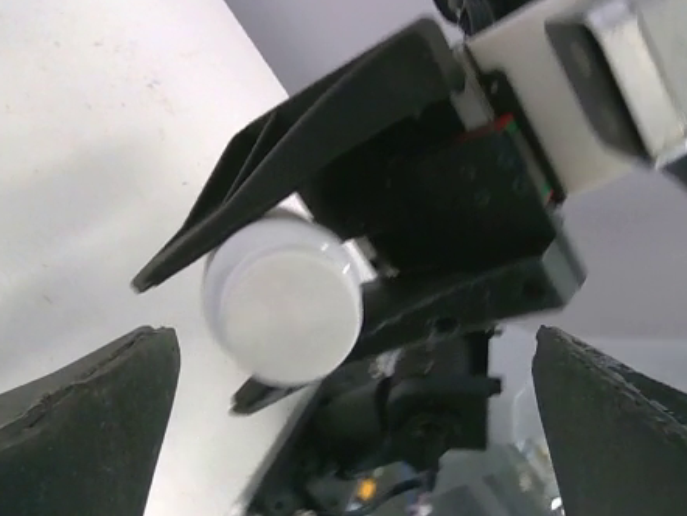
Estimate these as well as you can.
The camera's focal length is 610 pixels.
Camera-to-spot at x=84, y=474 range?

~101mm

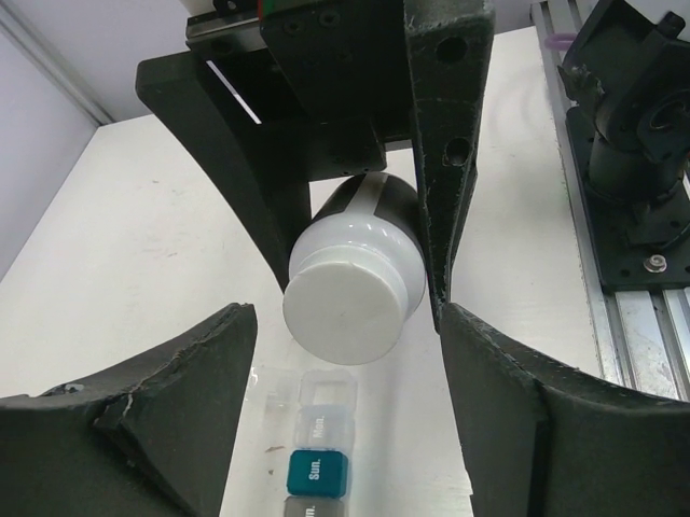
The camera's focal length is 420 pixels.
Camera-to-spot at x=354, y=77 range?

~138mm

